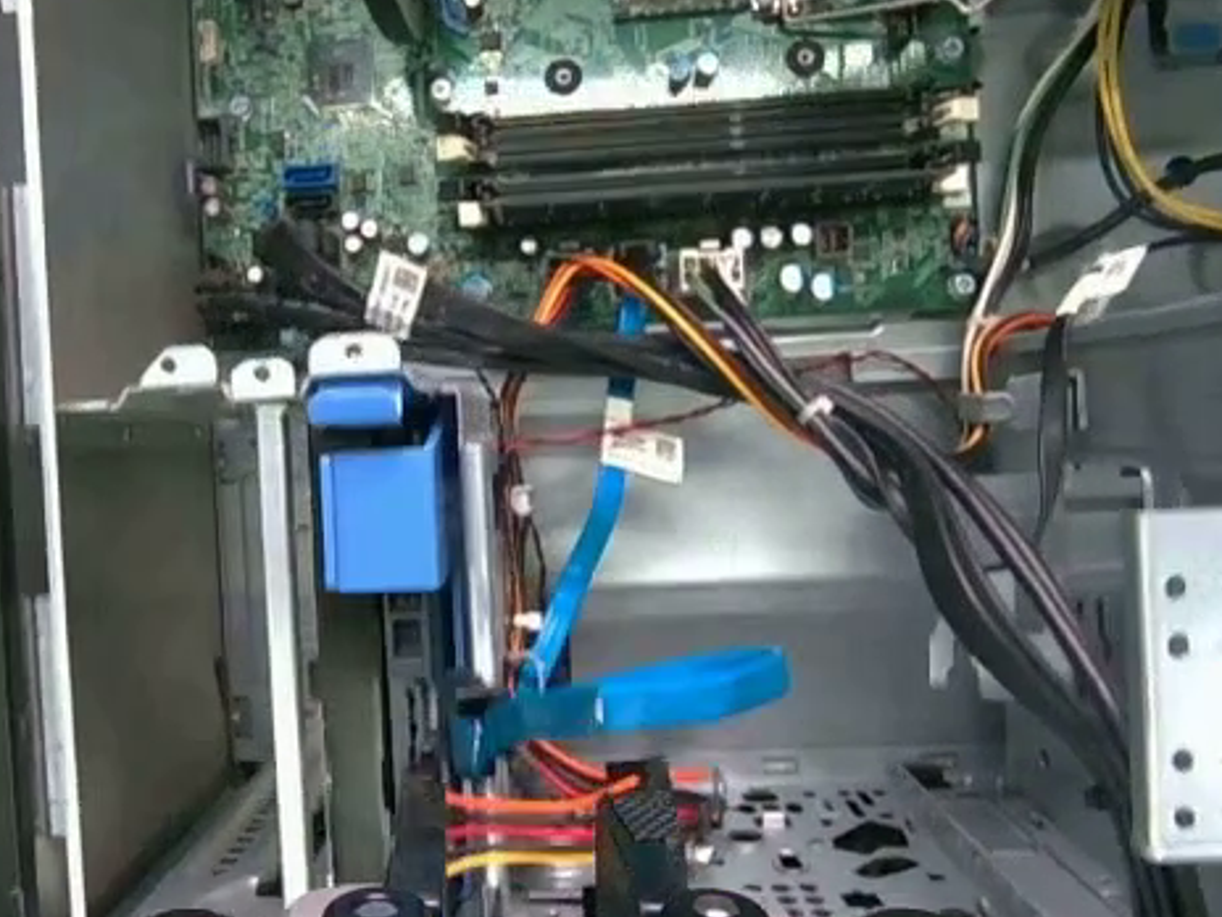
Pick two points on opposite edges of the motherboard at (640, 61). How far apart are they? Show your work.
True size ~ 24.8 cm
Endpoints: (196, 61), (978, 61)
Size in pixels = 978 - 196 = 782 px
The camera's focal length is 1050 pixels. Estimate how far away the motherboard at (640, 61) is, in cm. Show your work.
Distance from the camera = focal length * true size / size in pixels = 1050 * 24.8 / 782 = 33.3 cm
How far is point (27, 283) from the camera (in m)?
0.19
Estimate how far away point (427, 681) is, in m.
0.20
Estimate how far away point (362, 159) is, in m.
0.34
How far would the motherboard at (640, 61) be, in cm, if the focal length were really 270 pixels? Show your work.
Distance from the camera = focal length * true size / size in pixels = 270 * 24.8 / 782 = 8.6 cm
